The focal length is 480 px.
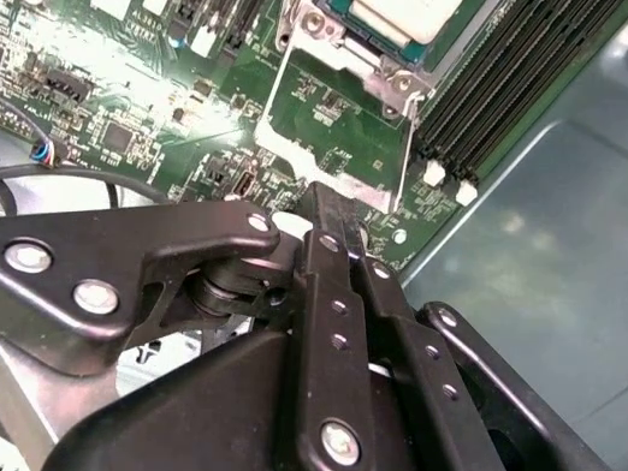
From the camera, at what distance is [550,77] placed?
0.216 meters

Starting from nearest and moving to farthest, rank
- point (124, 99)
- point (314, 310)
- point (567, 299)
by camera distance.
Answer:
point (314, 310) → point (567, 299) → point (124, 99)

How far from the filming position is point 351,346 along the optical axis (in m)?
0.083

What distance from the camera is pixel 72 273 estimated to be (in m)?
0.069

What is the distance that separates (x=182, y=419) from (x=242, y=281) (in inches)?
1.96

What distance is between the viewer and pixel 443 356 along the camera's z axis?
0.316 feet

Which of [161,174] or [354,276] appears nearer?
[354,276]

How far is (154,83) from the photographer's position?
0.659 ft

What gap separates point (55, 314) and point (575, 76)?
233 millimetres

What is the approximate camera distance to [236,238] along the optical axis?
0.103 metres

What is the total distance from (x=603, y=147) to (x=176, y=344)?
18.4 cm

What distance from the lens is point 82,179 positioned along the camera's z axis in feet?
0.766

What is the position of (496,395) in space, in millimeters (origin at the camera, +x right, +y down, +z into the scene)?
(40, 35, 106)

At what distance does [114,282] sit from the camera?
0.072m

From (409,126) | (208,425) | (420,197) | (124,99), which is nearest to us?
(208,425)

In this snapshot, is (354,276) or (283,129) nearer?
(354,276)

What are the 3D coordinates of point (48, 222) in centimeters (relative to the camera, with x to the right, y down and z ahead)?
(-4.3, -0.2, 7.6)

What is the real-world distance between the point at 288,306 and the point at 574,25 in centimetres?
18.2

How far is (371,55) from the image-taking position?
0.654 feet

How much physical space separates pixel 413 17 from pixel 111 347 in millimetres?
174

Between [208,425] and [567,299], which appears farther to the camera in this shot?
[567,299]

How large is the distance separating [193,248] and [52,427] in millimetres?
42

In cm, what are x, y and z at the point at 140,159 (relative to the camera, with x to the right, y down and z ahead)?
(-8.1, -3.5, 21.8)
